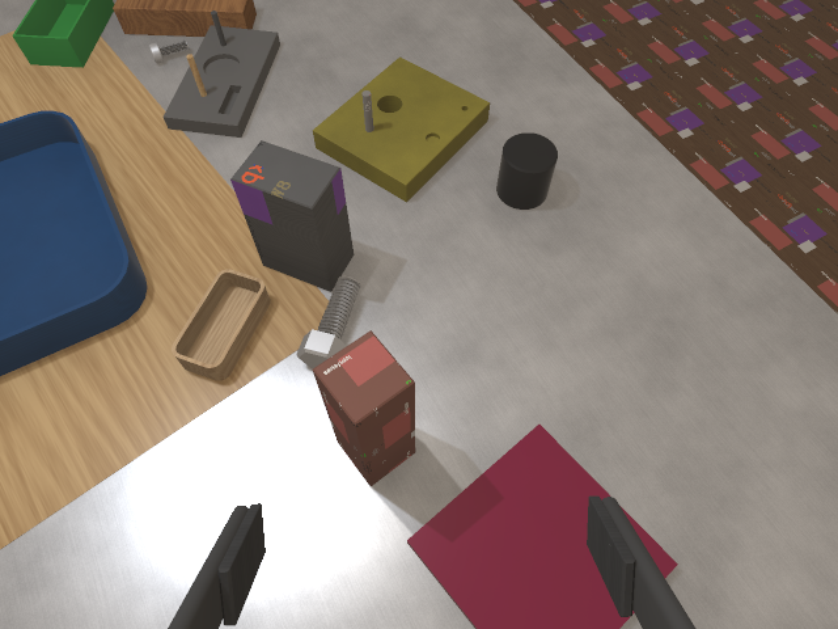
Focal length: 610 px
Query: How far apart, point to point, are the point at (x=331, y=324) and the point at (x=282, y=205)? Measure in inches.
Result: 3 in.
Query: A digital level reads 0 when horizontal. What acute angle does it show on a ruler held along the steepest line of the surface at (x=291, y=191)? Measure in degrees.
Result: 2°.
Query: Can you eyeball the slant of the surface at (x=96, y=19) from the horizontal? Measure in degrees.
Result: 90°.
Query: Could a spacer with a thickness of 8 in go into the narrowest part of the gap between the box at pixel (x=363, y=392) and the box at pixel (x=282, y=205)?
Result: Nope.
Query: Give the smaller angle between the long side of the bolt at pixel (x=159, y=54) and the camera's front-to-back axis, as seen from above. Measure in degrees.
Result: 64°.
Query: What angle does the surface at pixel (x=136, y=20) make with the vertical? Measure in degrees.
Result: 0°.
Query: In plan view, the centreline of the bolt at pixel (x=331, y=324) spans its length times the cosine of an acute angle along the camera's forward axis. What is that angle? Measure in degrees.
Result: 15°.
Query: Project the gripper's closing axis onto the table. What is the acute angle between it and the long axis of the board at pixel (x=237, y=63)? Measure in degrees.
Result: 80°.
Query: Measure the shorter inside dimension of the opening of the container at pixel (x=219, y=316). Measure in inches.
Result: 1 in.
